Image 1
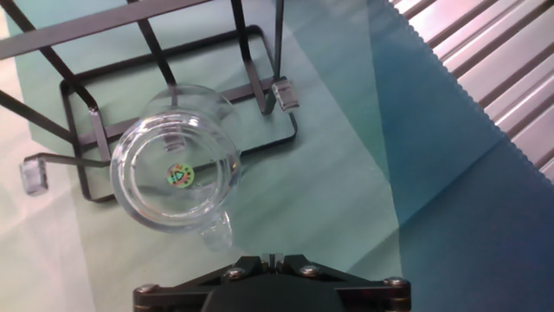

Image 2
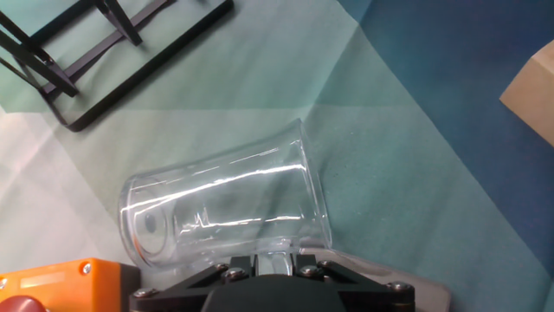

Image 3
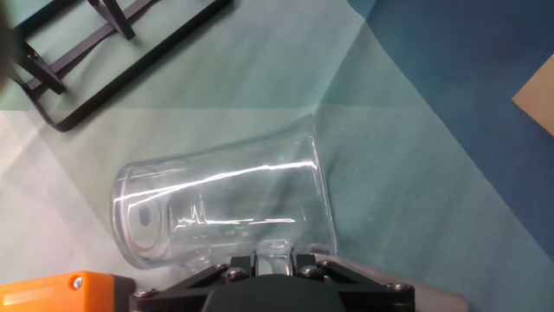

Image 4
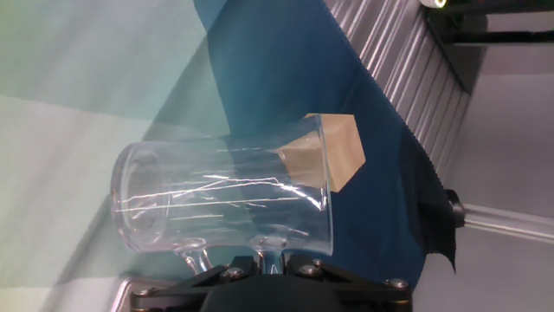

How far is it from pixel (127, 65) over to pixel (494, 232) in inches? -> 22.6 inches.
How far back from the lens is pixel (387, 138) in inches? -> 22.7 inches.
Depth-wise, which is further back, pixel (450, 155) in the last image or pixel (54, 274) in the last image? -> Pixel (450, 155) in the last image.
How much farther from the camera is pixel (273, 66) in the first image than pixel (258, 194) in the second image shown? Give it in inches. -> 2.0 inches.
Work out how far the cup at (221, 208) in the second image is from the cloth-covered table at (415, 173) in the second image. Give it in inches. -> 6.1 inches.
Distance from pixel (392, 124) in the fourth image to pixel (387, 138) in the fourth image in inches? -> 0.9 inches.
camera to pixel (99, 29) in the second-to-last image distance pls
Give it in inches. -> 14.6 inches.
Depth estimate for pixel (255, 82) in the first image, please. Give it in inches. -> 15.1 inches.
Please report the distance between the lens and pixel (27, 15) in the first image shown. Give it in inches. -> 15.5 inches.
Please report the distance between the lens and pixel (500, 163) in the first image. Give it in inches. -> 14.9 inches.
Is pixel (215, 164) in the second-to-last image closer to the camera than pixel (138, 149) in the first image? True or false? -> False.
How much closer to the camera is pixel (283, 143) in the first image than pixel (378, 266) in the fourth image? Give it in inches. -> 8.9 inches.
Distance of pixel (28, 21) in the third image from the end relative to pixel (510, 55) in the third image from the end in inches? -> 18.8 inches.
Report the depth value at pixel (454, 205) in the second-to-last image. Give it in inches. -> 11.1 inches.
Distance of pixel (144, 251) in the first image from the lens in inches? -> 13.7 inches.
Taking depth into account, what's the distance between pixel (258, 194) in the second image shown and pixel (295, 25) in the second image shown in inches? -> 6.7 inches.
